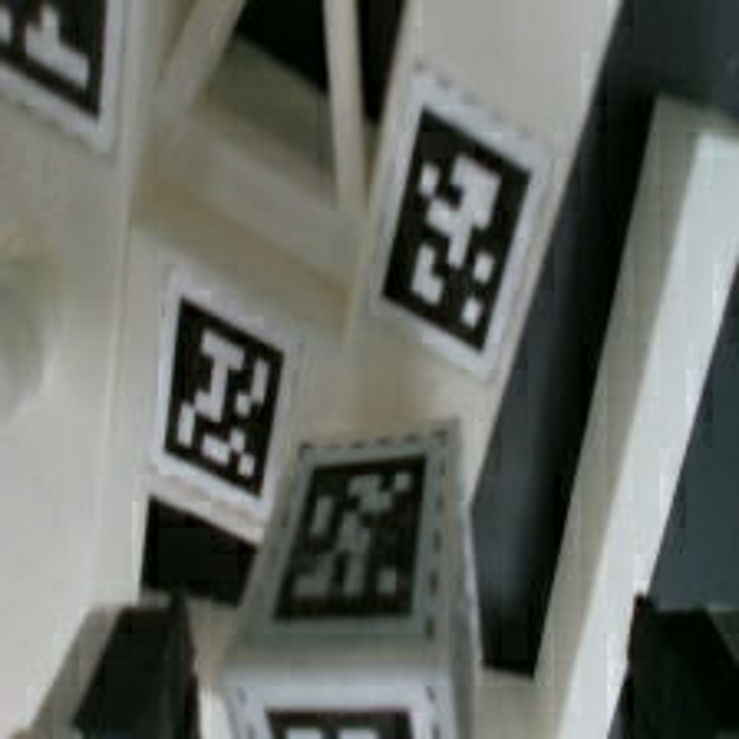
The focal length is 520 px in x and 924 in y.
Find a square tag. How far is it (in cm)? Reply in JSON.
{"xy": [456, 222], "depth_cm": 9.8}
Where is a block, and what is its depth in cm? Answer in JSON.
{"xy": [357, 621], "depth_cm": 7.5}
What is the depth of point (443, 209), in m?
0.098
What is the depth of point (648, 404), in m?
0.173
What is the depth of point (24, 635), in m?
0.126
